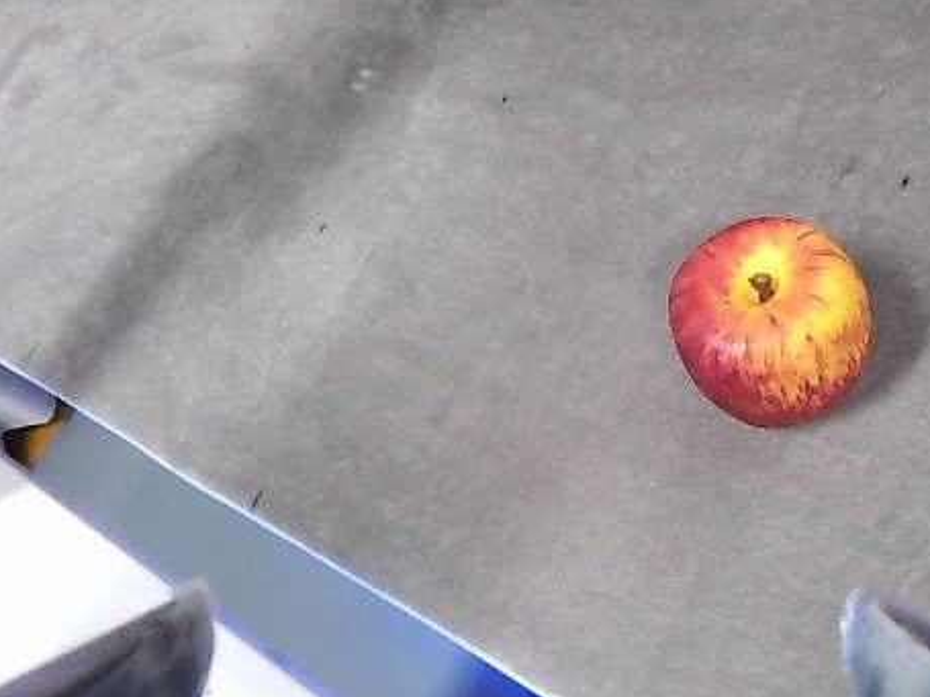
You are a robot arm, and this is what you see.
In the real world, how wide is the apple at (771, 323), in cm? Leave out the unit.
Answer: 7
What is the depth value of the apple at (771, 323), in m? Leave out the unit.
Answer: 0.31
